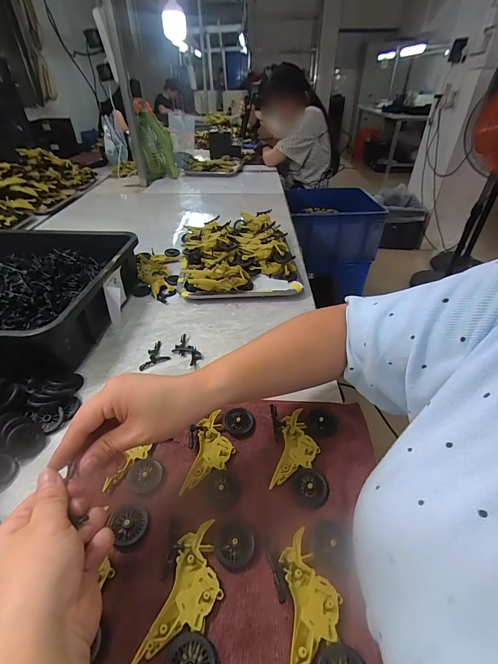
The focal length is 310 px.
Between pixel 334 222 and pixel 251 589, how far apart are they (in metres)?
1.362

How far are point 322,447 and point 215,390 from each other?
0.540 feet

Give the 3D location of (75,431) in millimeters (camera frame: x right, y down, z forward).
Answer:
(-135, 78, 243)

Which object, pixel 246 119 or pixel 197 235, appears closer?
pixel 197 235

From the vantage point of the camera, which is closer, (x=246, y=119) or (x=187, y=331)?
(x=187, y=331)

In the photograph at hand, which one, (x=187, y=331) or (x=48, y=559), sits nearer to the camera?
(x=48, y=559)

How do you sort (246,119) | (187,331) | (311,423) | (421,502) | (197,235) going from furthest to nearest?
(246,119), (197,235), (187,331), (311,423), (421,502)

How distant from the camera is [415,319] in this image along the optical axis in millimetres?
284

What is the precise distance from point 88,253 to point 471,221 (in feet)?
7.867

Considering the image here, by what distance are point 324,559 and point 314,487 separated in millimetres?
63

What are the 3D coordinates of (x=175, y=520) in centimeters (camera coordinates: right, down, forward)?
(-7.2, 18.4, 30.5)

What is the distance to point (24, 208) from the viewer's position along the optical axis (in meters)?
1.059

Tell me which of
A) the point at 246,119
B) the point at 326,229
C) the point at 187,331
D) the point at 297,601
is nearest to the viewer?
the point at 297,601

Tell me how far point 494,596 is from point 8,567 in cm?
26.5

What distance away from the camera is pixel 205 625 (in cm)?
24.5

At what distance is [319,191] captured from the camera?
1.595 metres

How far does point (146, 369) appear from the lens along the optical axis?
1.590 feet

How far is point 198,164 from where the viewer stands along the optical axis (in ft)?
5.022

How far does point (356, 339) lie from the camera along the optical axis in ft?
1.110

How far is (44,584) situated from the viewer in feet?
0.563

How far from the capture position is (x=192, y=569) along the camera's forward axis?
0.271 meters

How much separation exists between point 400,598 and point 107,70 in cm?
171.2

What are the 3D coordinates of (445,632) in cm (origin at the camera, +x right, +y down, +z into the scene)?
(10.8, 16.6, 17.2)
